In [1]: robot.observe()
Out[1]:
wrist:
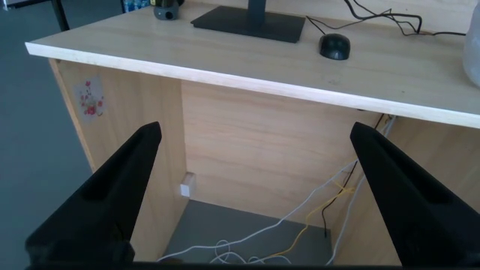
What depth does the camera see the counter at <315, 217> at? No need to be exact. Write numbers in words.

One hundred eleven centimetres.

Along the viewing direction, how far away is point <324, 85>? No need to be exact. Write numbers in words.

Thirty-two centimetres.

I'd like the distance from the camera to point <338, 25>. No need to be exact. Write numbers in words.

Sixty centimetres.

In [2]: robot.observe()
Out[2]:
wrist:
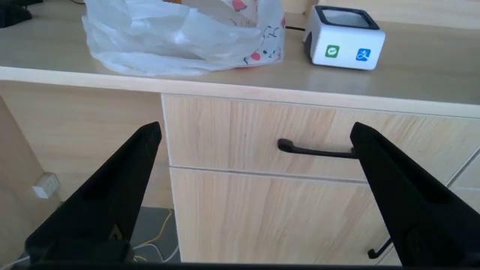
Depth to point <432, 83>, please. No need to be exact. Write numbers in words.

Thirty-four centimetres.

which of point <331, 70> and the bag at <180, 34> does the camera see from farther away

Point <331, 70>.

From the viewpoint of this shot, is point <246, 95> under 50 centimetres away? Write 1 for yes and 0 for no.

1

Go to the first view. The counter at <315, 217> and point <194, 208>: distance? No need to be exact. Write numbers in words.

Fifty-eight centimetres.

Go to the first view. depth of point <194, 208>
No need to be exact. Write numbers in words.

One hundred twenty centimetres.

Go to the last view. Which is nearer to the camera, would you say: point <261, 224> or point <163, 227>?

Point <261, 224>.

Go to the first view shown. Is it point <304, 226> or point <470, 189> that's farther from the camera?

Point <304, 226>.

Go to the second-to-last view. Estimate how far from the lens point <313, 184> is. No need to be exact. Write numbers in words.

One hundred two centimetres.

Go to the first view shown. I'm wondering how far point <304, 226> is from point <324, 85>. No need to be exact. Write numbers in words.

Ninety-six centimetres.

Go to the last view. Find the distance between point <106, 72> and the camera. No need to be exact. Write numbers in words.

Thirty centimetres.

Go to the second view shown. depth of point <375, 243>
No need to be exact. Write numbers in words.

Fifty-three centimetres.

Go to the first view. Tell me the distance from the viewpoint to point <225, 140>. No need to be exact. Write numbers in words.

Ninety-seven centimetres.

